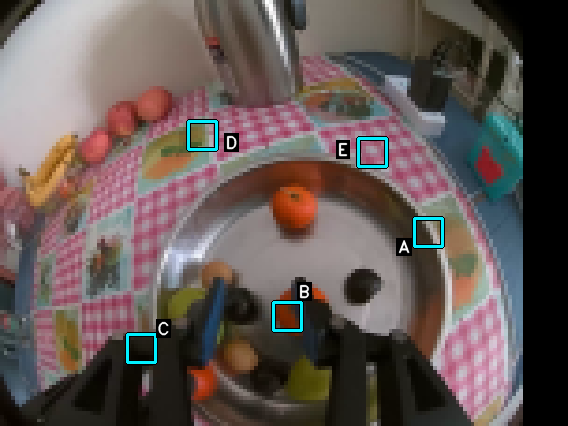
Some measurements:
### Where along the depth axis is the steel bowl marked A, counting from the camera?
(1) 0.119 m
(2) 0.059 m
(1) 0.119 m

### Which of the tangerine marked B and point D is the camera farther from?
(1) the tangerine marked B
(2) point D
(2) point D

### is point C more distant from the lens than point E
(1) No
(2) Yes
(1) No

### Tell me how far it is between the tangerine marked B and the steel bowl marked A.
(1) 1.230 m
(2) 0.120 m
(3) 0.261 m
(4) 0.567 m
(2) 0.120 m

